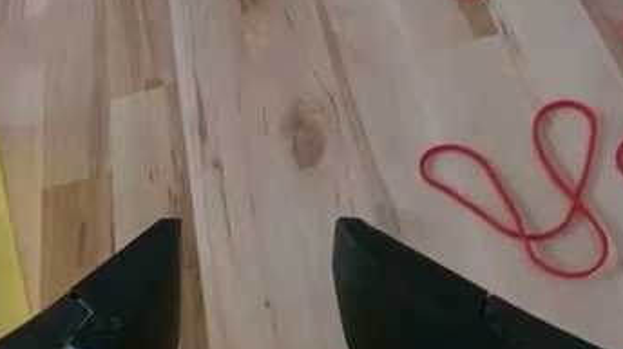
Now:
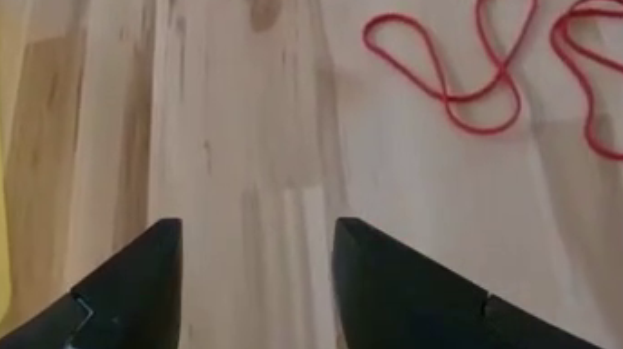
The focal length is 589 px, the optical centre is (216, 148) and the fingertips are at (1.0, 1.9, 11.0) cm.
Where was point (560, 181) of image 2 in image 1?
out of view
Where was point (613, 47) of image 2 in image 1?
out of view
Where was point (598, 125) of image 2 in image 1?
out of view
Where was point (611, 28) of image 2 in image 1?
out of view
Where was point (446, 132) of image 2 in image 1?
[531, 276]
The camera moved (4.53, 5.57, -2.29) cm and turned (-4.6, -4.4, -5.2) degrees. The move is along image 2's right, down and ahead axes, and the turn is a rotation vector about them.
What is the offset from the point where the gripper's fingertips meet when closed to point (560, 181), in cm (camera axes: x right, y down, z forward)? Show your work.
In image 1: out of view, so can't triangulate
Depth by eye: about 24.6 cm
Right of the camera = (x - centre x) * depth / focal length = (560 - 216) * 24.6 / 589 = 14.4 cm
Down from the camera = (y - centre y) * depth / focal length = (181 - 148) * 24.6 / 589 = 1.4 cm
From the fingertips = (right, down, depth) - fingertips = (14.4, 1.4, 24.6) - (1.0, 1.9, 11.0) = (13.4, -0.5, 13.6) cm
Between the fingers? no
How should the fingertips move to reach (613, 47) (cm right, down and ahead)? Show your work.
In image 1: out of view, so can't triangulate
Depth by eye: about 26.2 cm
Right of the camera: about 17.9 cm
Down from the camera: about -4.5 cm
From the fingertips = (right, down, depth) - fingertips = (17.9, -4.5, 26.2) - (1.0, 1.9, 11.0) = (16.9, -6.4, 15.2) cm
Between the fingers? no
